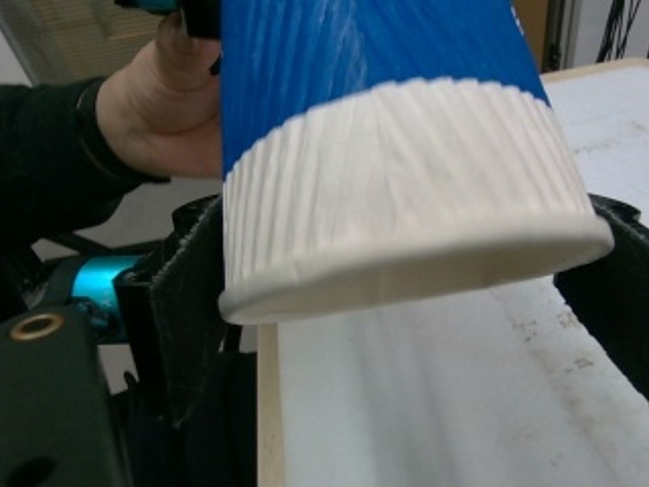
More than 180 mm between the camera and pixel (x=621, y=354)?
No
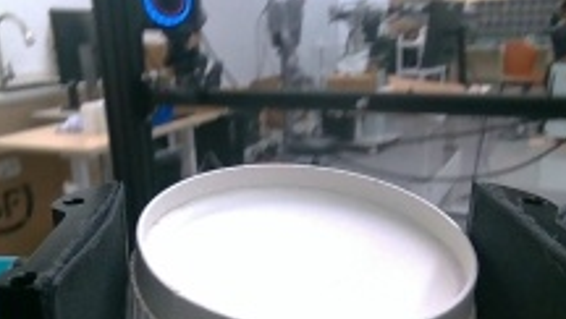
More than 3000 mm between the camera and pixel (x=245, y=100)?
No
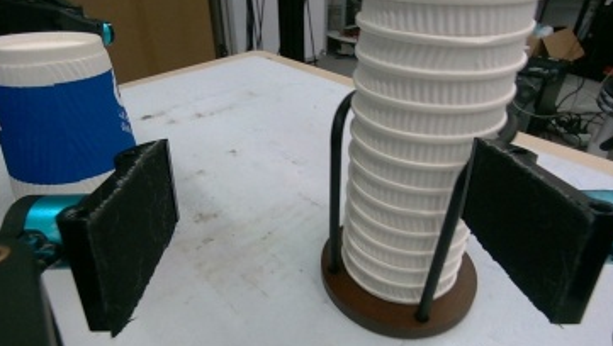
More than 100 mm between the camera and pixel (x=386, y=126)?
Yes
